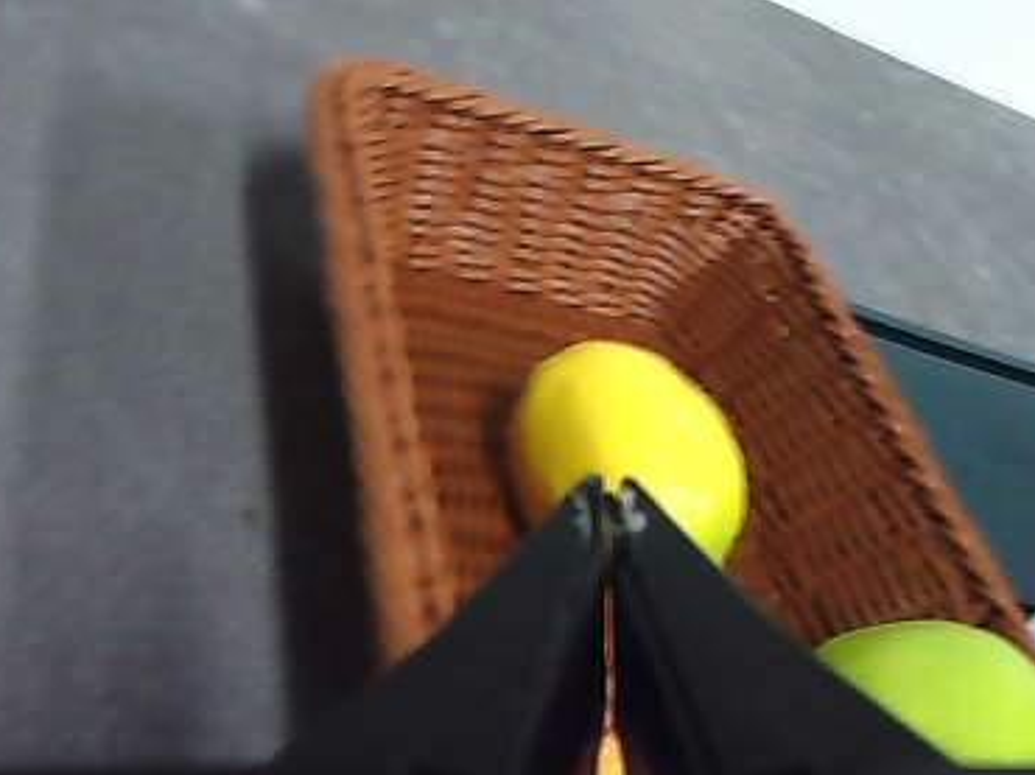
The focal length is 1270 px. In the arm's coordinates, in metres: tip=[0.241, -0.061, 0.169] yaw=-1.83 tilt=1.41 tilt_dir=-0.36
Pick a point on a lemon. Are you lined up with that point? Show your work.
Lemon: pixel (633, 446)
Spot straight below the gripper: below the image
Gap right in the image ≈ 0.062 m
Gap up in the image ≈ 0.151 m
Image right, in the arm's axes = (cos(yaw), sin(yaw)) = (cos(-1.83), sin(-1.83)) = (-0.256, -0.967)
Image up, in the arm's axes = (-sin(yaw), cos(yaw)) = (0.967, -0.256)
Move = gap right × image right + gap up × image up = 0.062 × (-0.256, -0.967) + 0.151 × (0.967, -0.256) = (0.130, -0.099) m
New position = tip + move = (0.241, -0.061) + (0.130, -0.099) = (0.371, -0.160) m
Distance to move = √(0.130² + (-0.099)²) = 0.163 m
Lined up (within 0.02 m)? 0.163 ≥ 0.02, so no
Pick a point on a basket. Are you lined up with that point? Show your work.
Basket: pixel (504, 264)
Spot straight below the gripper: below the image
Gap right in the image ≈ 0.035 m
Gap up in the image ≈ 0.272 m
Image right, in the arm's axes = (cos(yaw), sin(yaw)) = (cos(-1.83), sin(-1.83)) = (-0.256, -0.967)
Image up, in the arm's axes = (-sin(yaw), cos(yaw)) = (0.967, -0.256)
Move = gap right × image right + gap up × image up = 0.035 × (-0.256, -0.967) + 0.272 × (0.967, -0.256) = (0.254, -0.103) m
New position = tip + move = (0.241, -0.061) + (0.254, -0.103) = (0.495, -0.164) m
Distance to move = √(0.254² + (-0.103)²) = 0.274 m
Lined up (within 0.02 m)? 0.274 ≥ 0.02, so no
